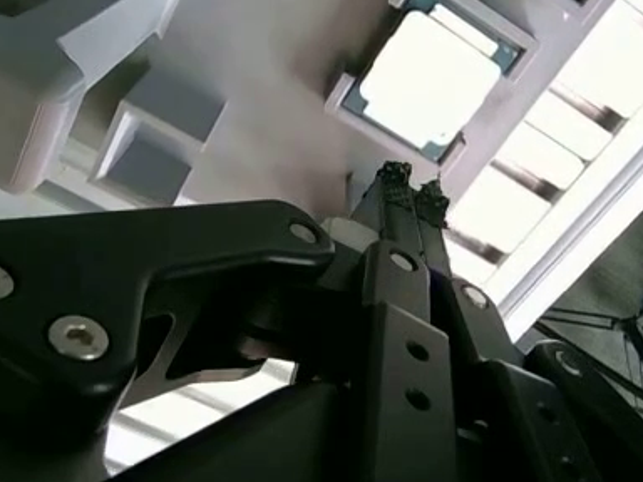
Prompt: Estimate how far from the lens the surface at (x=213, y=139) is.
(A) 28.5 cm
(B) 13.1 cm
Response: A

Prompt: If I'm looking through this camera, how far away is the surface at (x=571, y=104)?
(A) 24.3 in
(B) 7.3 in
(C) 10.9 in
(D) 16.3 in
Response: C

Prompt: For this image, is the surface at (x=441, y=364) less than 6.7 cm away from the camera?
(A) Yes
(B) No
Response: B

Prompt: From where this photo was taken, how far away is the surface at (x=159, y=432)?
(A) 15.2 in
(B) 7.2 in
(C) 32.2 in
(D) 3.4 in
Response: A

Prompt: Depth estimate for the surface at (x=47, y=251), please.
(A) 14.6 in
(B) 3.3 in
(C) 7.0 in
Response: B

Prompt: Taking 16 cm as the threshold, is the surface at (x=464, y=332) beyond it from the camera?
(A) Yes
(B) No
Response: B

